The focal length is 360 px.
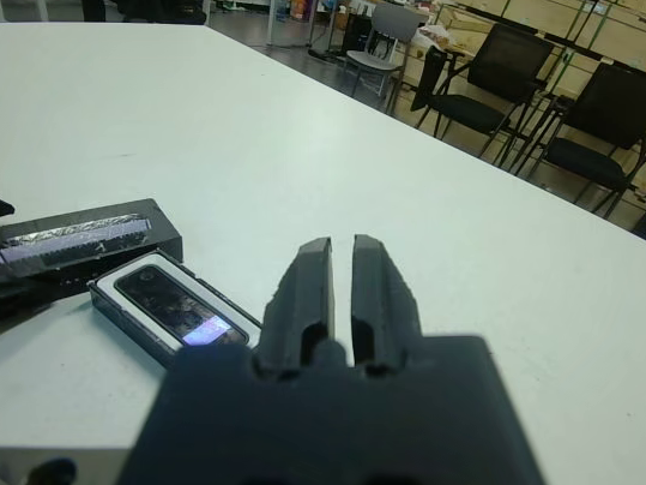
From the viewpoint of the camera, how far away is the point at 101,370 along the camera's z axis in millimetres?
201

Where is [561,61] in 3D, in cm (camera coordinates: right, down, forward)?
(161.5, -122.2, 236.9)

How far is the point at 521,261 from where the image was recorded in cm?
38.9

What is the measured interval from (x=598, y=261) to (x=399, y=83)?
2.655m

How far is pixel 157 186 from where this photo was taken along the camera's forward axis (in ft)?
1.146

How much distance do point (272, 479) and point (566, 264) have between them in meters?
0.467

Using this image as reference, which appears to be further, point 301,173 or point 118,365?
point 301,173

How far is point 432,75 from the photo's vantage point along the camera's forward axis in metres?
2.382

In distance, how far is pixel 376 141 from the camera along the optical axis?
566 mm

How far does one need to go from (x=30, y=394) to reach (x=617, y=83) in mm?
2820

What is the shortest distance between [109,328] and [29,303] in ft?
0.151

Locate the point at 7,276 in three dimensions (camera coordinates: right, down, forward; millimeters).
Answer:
(-176, 19, 204)

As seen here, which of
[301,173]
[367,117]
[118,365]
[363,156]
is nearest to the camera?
[118,365]

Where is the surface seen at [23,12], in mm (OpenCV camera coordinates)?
(-2405, -1843, 2950)

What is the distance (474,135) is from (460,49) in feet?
2.234

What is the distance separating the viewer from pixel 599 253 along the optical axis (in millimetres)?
445

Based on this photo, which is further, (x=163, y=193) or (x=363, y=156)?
(x=363, y=156)

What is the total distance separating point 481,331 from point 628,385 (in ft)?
0.430

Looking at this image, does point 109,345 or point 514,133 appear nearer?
point 109,345

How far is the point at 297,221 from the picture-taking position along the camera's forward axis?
1.160 ft

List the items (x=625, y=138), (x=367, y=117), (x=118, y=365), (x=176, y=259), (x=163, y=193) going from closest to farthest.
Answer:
1. (x=118, y=365)
2. (x=176, y=259)
3. (x=163, y=193)
4. (x=367, y=117)
5. (x=625, y=138)

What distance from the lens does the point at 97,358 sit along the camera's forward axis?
0.676 ft

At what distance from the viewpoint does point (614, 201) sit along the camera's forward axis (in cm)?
202.9
